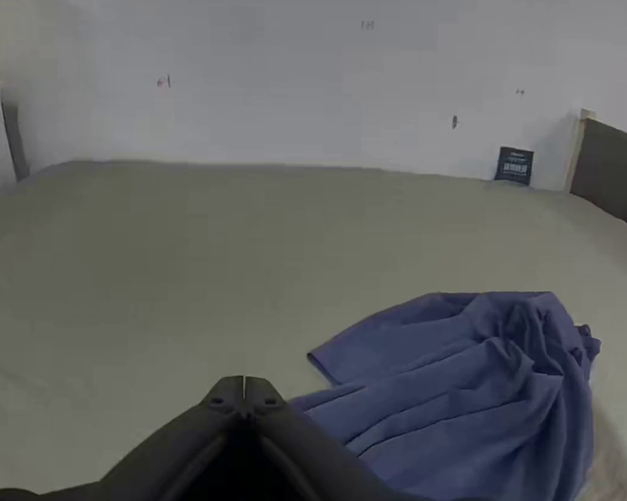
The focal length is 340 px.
Would you say point (440, 312) or point (27, 139) is farther from the camera? point (27, 139)
In this picture, how far from the camera is point (507, 130)? approximately 112 centimeters
What's the extra depth of point (306, 99) beyond point (24, 235)? approximately 49 centimeters
In this picture, how far from the camera is point (198, 122)? approximately 101 centimeters
Give the depth of point (477, 268) relative to the camera. approximately 59 centimeters
What's the as-the-crow-flies distance from point (440, 312) to point (477, 268)? approximately 20 centimeters
